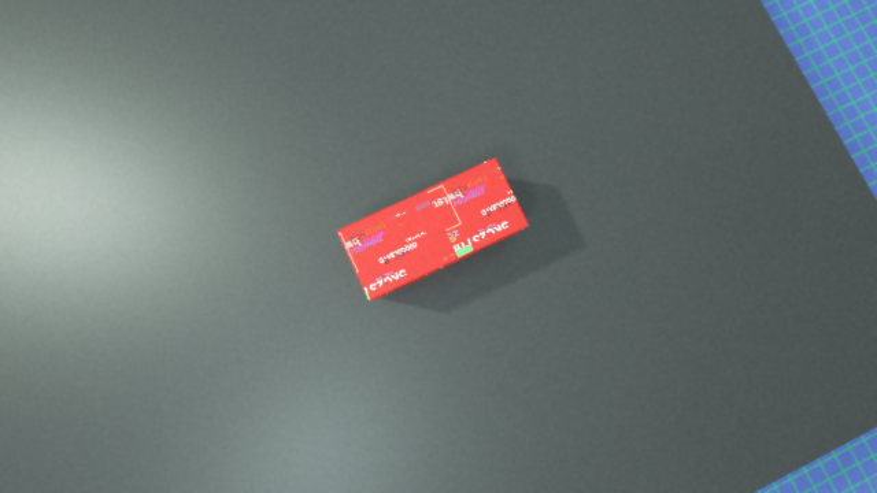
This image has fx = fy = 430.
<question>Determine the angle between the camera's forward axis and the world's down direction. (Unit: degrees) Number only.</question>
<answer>5</answer>
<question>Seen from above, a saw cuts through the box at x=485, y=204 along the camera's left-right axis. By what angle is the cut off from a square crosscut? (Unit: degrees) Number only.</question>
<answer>61</answer>
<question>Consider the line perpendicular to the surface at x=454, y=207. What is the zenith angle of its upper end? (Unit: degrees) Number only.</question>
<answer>0</answer>
